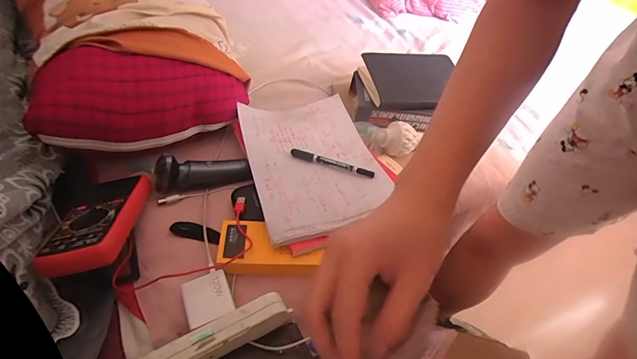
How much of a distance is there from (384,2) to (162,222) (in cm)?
88.1

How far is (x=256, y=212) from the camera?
54.0 cm

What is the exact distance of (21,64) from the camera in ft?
2.299

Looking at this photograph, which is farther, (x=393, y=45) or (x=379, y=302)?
(x=393, y=45)

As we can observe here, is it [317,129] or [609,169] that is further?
[317,129]

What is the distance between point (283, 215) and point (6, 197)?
1.024ft

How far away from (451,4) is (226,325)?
1.018 metres

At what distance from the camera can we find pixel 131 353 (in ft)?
1.448

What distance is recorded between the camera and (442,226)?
10.05 inches

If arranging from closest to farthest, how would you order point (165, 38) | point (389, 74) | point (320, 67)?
point (165, 38) < point (389, 74) < point (320, 67)

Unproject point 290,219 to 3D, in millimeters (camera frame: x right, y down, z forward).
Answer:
(-40, 56, 506)

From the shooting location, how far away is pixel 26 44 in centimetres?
76.5

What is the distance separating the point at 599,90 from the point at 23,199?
668 mm

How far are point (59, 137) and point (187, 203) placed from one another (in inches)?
7.45

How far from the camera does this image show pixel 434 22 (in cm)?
103.9

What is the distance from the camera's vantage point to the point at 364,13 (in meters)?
1.056

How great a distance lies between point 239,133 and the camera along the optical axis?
25.51 inches

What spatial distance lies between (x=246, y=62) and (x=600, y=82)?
665 millimetres

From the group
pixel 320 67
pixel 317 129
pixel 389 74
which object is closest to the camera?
pixel 317 129

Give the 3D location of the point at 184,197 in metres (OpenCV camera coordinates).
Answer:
(-0.212, 0.028, 0.568)

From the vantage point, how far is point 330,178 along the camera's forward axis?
0.581 m

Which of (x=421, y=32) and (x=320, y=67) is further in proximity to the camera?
(x=421, y=32)

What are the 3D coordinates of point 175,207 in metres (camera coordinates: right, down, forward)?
(-0.221, 0.043, 0.560)
